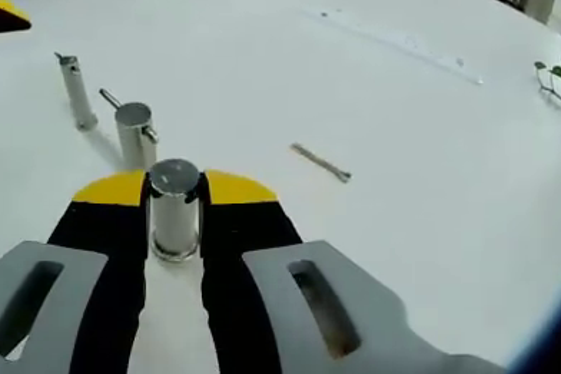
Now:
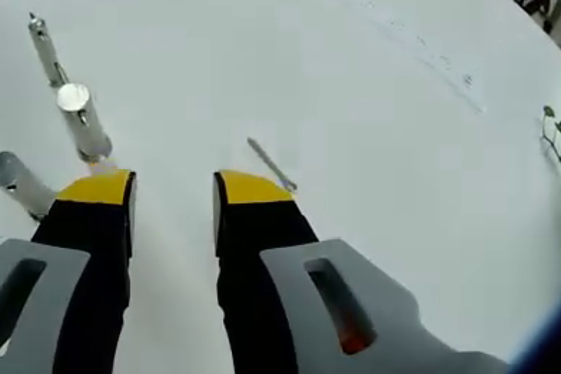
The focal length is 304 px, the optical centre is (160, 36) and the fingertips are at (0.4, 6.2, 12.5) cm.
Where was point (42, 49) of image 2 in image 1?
[72, 84]
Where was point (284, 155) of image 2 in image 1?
[326, 152]
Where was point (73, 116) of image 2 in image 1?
[138, 133]
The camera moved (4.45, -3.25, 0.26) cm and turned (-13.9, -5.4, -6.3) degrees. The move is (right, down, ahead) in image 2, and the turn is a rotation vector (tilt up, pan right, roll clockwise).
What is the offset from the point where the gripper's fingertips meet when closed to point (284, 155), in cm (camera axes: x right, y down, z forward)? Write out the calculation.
In image 1: (326, 152)
Lens distortion: too large to triangulate
Depth by eye ≈ 19.3 cm
Right of the camera ≈ 8.9 cm
Down from the camera ≈ 8.5 cm
Offset = (right, down, depth) − fingertips = (8.9, 8.5, 19.3) − (0.4, 6.2, 12.5) = (8.5, 2.3, 6.8) cm
Between the fingers? no
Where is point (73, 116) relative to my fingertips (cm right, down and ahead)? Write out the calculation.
In image 1: (138, 133)
Lens distortion: small
Without the rotation = (138, 133) rotated by (13.9, 5.4, 6.3) degrees = (161, 55)
Disparity in x = 161 − 73 = 88 px
Pixels from centre = 161 − 160 = 1 px
Depth = (focal length × move right − pixels from centre × move ahead) ÷ disparity = (304 × 4.45 − 1 × 0.26) ÷ 88 = (1352.8 − 0.26) ÷ 88 = 1352.54 ÷ 88 = 15.4 cm
Right of the camera ≈ -4.6 cm
Down from the camera ≈ 4.3 cm
Offset = (right, down, depth) − fingertips = (-4.6, 4.3, 15.4) − (0.4, 6.2, 12.5) = (-5.0, -1.9, 2.9) cm
Between the fingers? no
